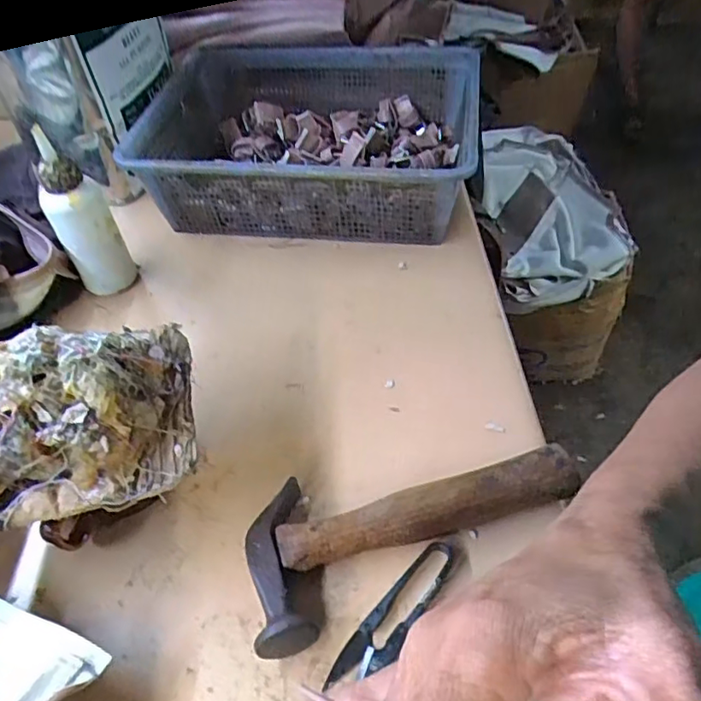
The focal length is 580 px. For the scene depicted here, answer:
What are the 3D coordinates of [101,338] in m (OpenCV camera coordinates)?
(-0.135, -0.006, 0.311)

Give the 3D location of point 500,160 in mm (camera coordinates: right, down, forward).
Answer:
(307, -389, 1178)

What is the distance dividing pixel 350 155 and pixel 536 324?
67.8cm

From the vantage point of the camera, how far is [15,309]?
46.5 cm

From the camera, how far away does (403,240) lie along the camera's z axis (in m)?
0.519

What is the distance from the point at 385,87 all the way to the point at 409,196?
8.36 inches

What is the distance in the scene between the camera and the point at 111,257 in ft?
1.587

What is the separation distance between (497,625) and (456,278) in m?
0.391

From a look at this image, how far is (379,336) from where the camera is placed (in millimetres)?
455

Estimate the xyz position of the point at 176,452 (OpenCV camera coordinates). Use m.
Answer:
(-0.095, 0.056, 0.316)

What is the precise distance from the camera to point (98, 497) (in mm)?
299

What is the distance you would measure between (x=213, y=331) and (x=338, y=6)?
34.2 cm

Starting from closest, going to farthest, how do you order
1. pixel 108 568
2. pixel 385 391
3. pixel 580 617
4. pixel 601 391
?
1. pixel 580 617
2. pixel 108 568
3. pixel 385 391
4. pixel 601 391

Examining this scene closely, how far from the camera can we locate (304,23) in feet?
1.896

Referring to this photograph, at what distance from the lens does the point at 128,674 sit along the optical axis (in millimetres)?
311

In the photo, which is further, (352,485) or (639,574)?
(352,485)

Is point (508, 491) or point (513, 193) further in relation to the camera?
point (513, 193)

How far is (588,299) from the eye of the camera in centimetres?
104.8

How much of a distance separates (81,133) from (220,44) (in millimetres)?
173

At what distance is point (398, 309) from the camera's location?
47.4 cm

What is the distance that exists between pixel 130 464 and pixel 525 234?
38.47 inches

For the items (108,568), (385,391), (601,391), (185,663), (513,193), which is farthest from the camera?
(601,391)

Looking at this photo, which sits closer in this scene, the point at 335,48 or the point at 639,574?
the point at 639,574
